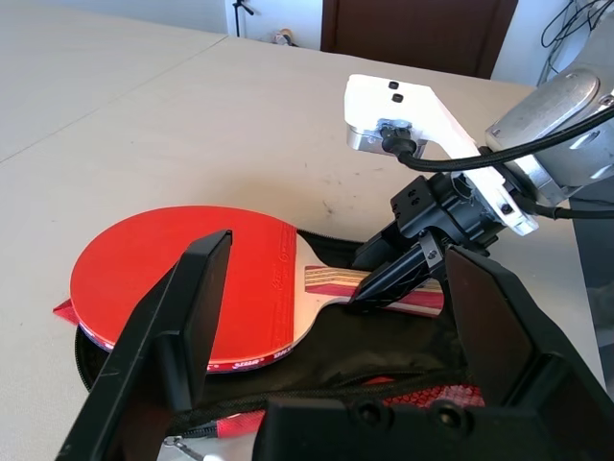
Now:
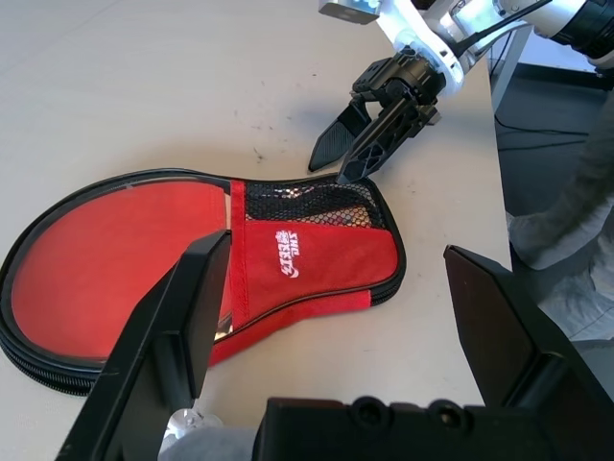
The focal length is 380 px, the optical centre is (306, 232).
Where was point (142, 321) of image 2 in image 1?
on the gripper
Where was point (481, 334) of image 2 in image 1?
on the gripper
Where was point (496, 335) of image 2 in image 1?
on the gripper
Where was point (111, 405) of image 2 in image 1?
on the gripper
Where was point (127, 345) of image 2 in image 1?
on the gripper
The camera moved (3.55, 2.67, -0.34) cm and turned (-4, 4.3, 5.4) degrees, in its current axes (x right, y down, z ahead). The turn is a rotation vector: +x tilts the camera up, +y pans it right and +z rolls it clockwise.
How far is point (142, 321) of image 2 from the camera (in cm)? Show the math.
Same point in image 1: it moves with the camera, so can't triangulate
Estimated depth ≈ 8.0 cm
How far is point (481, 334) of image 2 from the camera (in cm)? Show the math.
Same point in image 1: it moves with the camera, so can't triangulate
Estimated depth ≈ 10.0 cm
